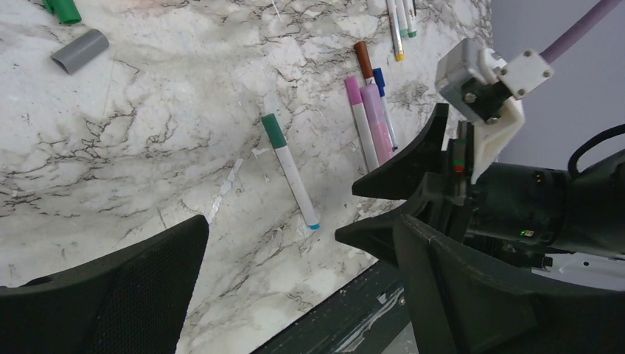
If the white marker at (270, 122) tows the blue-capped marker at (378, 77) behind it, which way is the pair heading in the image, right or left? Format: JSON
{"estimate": "left"}
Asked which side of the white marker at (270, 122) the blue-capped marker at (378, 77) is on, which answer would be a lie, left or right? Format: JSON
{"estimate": "left"}
